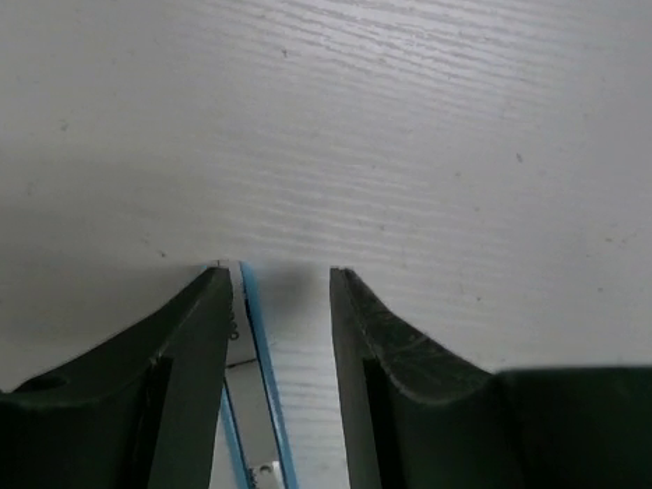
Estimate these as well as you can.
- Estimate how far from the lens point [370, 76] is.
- Around 15.9 centimeters
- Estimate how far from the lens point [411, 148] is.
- Around 16.6 centimeters
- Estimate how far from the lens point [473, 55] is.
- Around 16.4 centimeters
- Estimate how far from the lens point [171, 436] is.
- Around 8.4 centimeters
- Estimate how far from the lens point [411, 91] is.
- Around 16.2 centimeters
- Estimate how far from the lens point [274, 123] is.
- Around 15.5 centimeters
